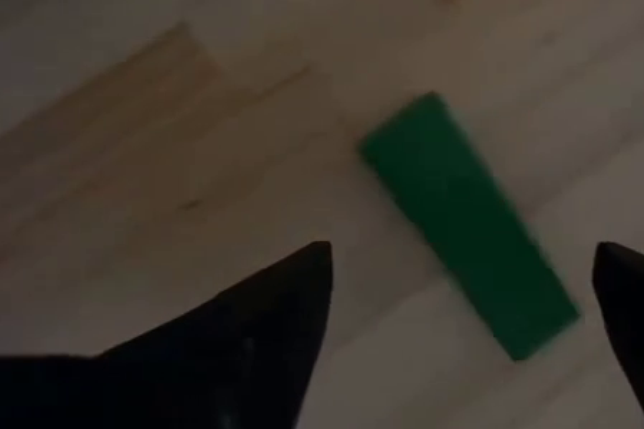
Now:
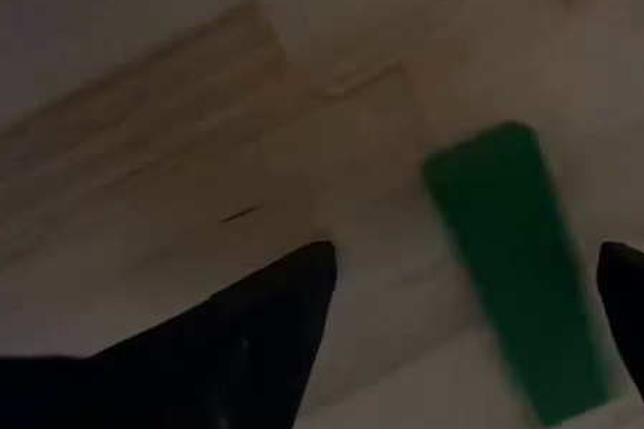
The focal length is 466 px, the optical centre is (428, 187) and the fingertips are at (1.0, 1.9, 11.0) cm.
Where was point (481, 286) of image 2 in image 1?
[426, 240]
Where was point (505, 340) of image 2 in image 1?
[467, 287]
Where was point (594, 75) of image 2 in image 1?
[483, 54]
